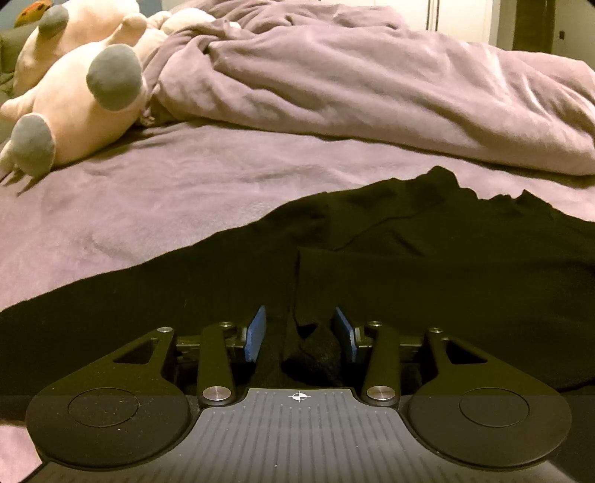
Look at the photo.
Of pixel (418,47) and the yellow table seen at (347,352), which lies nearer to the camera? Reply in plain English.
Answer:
I can't find the yellow table in this picture.
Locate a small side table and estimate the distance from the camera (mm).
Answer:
There isn't a small side table in this view.
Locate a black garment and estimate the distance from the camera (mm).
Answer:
(409,260), 180 mm
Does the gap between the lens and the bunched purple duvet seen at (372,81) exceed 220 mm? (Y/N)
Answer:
Y
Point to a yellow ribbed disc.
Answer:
This photo doesn't show any yellow ribbed disc.
